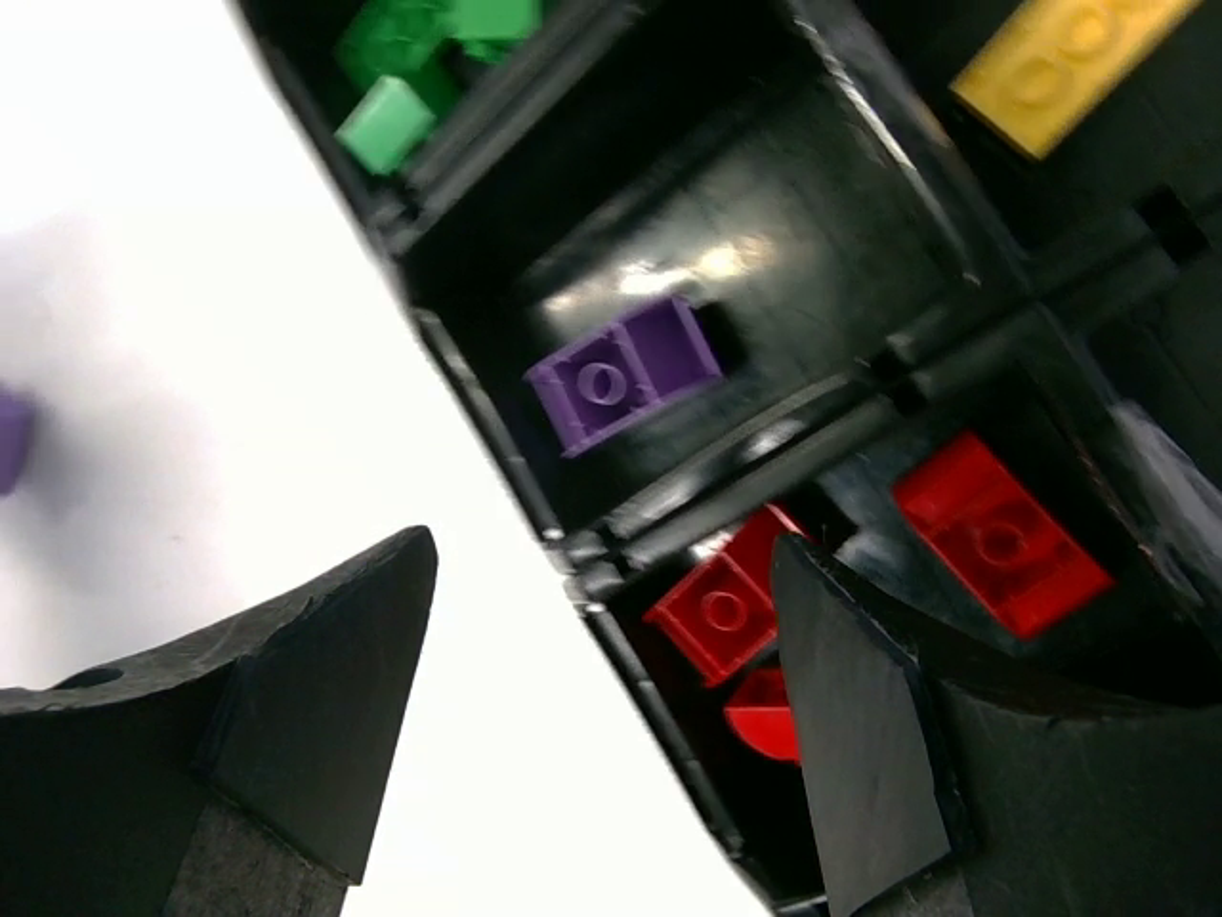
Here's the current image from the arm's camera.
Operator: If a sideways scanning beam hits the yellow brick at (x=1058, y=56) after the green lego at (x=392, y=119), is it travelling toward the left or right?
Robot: right
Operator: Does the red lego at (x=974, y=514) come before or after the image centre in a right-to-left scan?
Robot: before
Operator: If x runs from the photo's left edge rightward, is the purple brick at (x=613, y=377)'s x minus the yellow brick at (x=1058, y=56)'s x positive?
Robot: no
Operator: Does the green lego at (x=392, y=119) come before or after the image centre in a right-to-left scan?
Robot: after
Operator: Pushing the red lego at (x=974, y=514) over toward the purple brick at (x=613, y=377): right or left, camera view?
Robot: left
